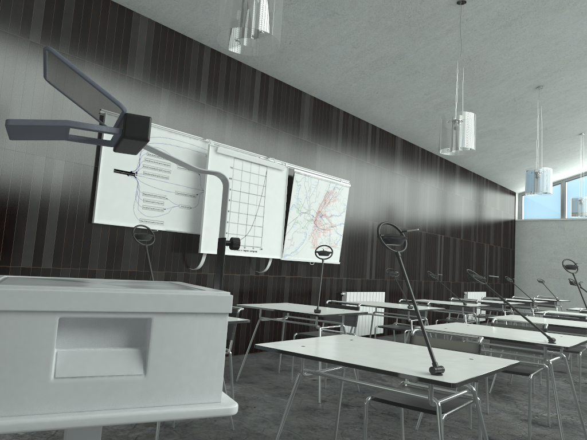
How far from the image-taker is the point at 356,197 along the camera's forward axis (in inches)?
292

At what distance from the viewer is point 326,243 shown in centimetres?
669

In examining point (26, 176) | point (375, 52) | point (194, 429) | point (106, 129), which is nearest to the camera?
point (106, 129)

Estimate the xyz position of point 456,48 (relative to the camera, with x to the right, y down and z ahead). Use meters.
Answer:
(1.98, -2.10, 6.21)

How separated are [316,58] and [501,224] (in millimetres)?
8217

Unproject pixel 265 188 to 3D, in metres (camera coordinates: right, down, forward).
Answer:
(-0.31, -0.35, 5.62)

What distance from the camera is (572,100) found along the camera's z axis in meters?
8.22

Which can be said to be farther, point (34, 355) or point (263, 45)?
point (263, 45)

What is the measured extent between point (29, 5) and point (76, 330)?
12.6 ft

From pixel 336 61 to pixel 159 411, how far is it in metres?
5.51

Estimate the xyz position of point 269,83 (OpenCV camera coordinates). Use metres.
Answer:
(-0.29, -1.64, 6.08)

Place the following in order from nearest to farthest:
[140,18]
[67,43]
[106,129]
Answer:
[106,129] → [67,43] → [140,18]

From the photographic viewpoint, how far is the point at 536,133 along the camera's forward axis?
9376 mm

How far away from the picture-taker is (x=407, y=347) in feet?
7.79

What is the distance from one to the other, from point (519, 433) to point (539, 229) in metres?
10.5

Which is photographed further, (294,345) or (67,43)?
(67,43)

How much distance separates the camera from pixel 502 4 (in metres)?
5.54

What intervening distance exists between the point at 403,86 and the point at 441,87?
63cm

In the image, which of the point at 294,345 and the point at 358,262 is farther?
the point at 358,262

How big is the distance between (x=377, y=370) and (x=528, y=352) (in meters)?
2.28

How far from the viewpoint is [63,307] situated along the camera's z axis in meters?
1.05

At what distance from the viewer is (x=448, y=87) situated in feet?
23.4

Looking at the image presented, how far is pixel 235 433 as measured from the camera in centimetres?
304
